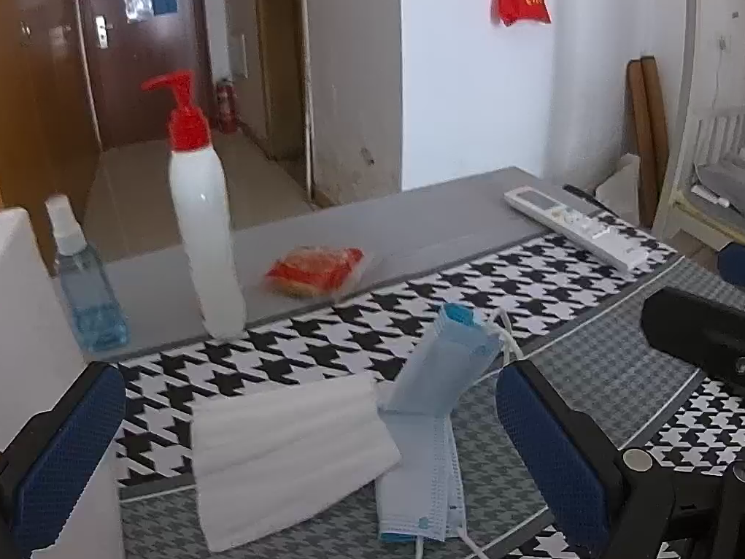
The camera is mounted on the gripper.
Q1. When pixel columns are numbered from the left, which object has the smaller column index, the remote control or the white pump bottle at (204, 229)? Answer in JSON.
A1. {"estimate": "the white pump bottle"}

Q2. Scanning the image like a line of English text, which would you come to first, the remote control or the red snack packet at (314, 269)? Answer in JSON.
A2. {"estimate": "the red snack packet"}

